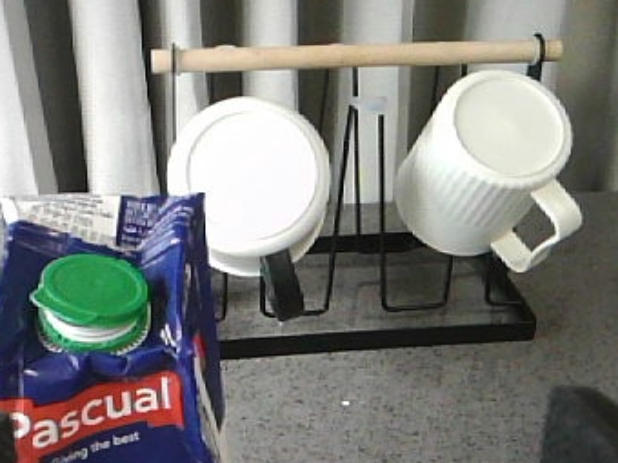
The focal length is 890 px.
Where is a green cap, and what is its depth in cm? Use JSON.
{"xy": [91, 304], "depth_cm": 24.6}
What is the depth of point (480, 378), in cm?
52.7
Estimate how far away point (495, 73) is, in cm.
49.6
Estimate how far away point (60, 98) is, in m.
0.70
